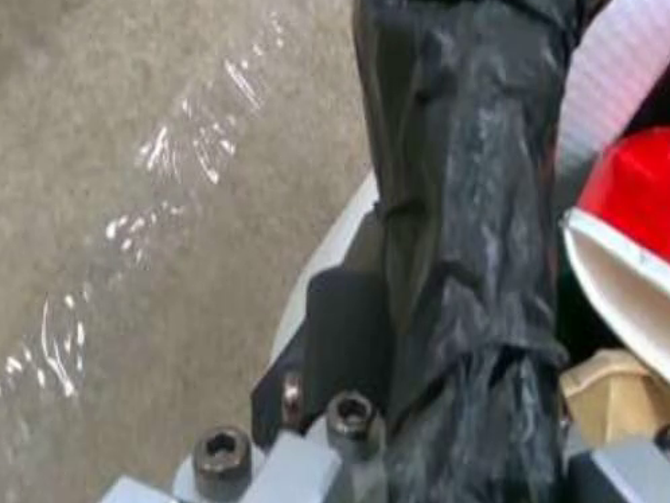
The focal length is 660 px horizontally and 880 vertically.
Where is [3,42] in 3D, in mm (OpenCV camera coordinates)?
(-210, -100, 420)

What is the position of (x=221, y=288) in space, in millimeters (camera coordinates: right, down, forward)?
(-71, 17, 415)

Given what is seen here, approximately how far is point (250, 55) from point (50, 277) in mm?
178

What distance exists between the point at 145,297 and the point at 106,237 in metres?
0.037

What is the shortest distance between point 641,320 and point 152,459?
289 mm

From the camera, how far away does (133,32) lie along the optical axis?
0.449m

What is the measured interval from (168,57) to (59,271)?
0.134 meters

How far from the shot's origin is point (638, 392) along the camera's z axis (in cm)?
16.1

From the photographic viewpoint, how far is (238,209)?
43.4 cm

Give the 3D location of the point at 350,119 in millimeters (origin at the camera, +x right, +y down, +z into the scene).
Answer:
(11, -72, 477)

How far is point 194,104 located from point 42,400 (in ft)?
0.563

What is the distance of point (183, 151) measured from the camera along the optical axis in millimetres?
435

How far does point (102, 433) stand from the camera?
1.220 ft

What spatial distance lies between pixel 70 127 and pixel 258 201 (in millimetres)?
123

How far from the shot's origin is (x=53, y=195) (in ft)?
1.319

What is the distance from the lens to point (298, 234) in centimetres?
44.0

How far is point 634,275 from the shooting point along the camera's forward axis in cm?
16.2

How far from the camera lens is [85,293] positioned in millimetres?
391
